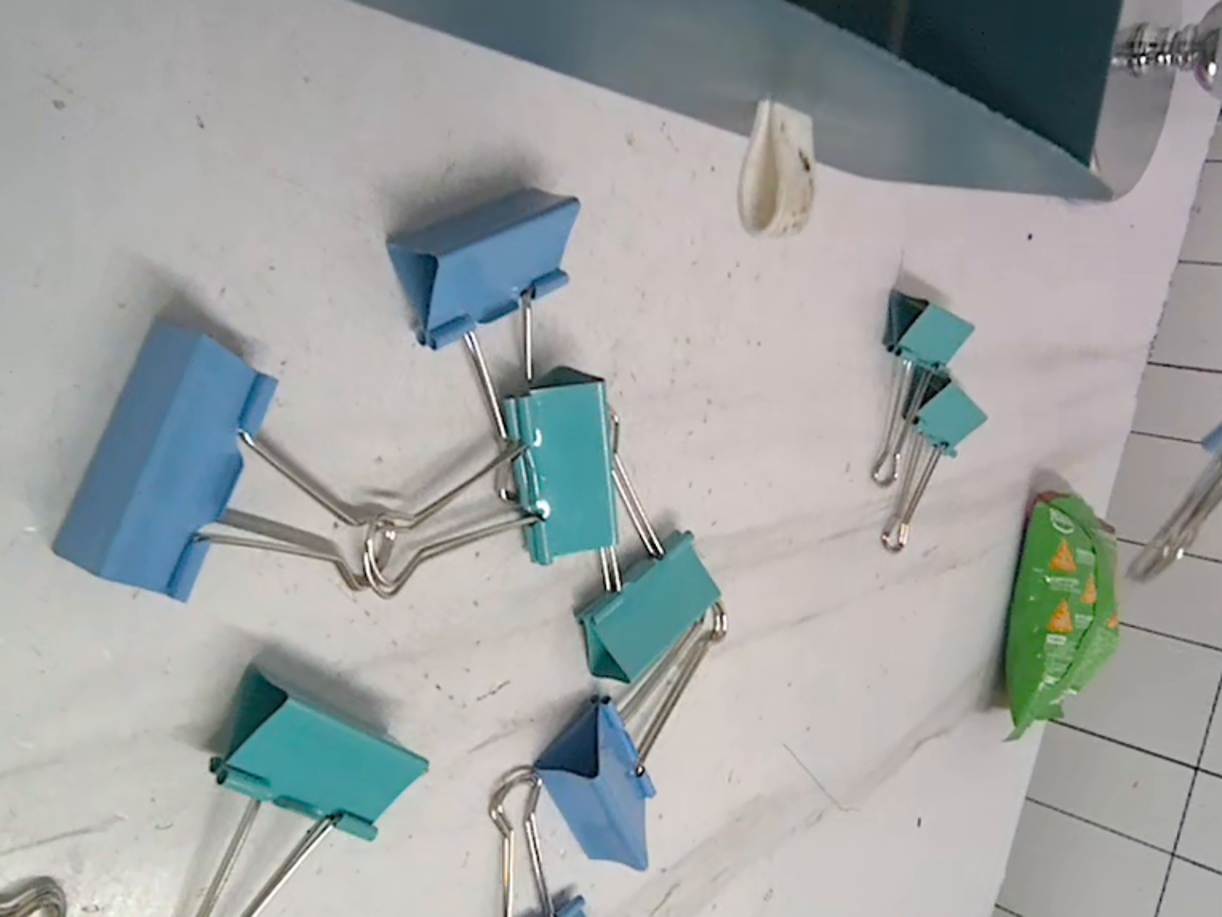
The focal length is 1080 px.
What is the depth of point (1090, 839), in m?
0.824
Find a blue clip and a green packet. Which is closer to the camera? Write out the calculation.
Blue clip: pixel (591, 768), depth ~ 36.6 cm
Green packet: pixel (1059, 642), depth ~ 65.3 cm
Compare the depths: 36.6 < 65.3
Answer: blue clip
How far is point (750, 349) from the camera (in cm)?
40.3
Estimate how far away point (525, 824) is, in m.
0.356
